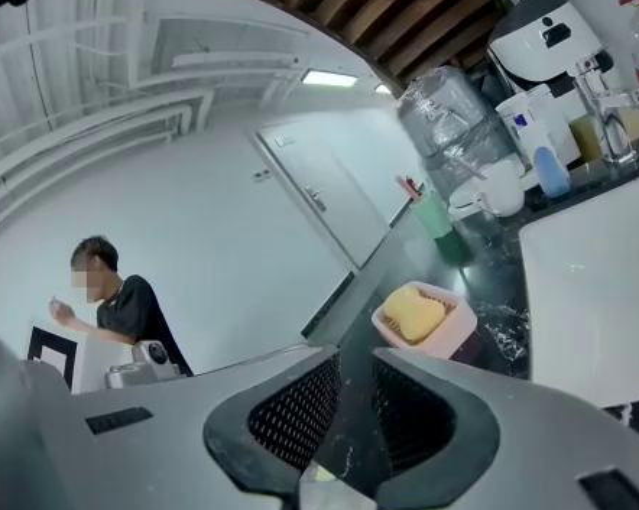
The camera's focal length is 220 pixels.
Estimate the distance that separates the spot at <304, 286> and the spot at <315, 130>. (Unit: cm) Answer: 207.2 centimeters
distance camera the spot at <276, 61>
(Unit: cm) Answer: 178.1 centimeters
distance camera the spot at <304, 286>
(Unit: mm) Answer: 2062 millimeters
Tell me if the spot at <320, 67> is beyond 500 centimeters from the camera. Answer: No
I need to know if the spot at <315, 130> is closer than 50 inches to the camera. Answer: No
